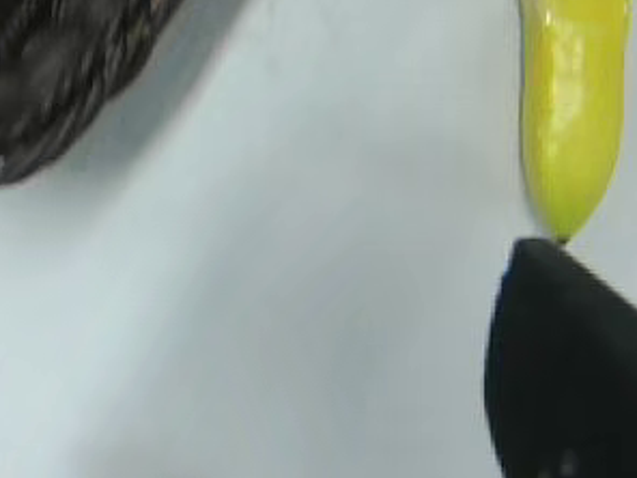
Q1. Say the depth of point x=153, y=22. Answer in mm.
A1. About 265 mm from the camera.

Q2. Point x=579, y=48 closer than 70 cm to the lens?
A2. yes

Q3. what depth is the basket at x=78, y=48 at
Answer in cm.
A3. About 27.4 cm.

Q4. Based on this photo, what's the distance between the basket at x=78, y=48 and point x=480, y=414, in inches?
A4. About 8.1 in apart.

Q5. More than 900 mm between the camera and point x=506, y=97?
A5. no

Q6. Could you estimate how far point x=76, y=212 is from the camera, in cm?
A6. Approximately 35.9 cm.

